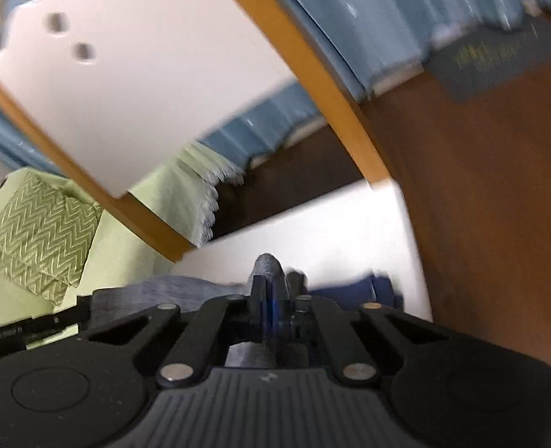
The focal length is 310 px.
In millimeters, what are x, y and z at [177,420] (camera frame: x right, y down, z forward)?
(-16, 33, 44)

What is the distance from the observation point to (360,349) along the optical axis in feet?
0.219

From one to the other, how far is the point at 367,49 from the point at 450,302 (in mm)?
932

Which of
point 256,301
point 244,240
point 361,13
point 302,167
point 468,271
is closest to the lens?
point 256,301

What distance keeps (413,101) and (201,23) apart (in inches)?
37.24

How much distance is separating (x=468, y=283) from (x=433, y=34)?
39.70 inches

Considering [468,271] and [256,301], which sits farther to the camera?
[468,271]

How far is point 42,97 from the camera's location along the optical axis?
1.012 ft

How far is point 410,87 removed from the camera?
102.1cm

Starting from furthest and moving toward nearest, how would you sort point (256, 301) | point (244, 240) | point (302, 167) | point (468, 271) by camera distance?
point (302, 167) → point (468, 271) → point (244, 240) → point (256, 301)

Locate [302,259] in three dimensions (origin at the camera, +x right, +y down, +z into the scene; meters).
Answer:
(0.030, 0.041, 0.357)

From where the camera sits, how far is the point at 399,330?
0.079 m

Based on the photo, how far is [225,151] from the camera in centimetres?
130.4

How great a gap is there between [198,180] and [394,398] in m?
1.046

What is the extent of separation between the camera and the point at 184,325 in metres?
0.085

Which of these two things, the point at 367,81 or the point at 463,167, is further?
the point at 367,81

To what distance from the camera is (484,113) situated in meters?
0.749

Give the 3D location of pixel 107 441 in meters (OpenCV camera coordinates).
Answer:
(-0.026, 0.035, 0.036)

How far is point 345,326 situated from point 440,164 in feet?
2.790

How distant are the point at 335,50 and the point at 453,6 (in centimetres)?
56.9

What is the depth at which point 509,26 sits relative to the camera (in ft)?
2.608

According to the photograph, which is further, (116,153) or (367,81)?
(367,81)

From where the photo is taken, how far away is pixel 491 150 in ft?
2.247
